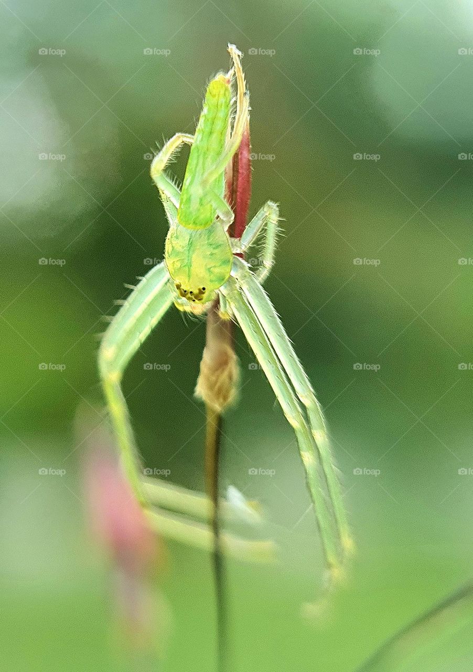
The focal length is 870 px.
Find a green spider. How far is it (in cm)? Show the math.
Pixel: (232, 287)
Opposite edges: (232, 45), (332, 573)
Size in pixels = √((332 − 232)² + (573 − 45)²) = 537 px
Physical size ≈ 2.5 cm
Depth = focal length × physical size ÷ size in pixels = 870 × 2.5 ÷ 537 = 4.1 cm
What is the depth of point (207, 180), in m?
0.037
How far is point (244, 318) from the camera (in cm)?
4.0
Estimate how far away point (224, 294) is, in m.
0.040
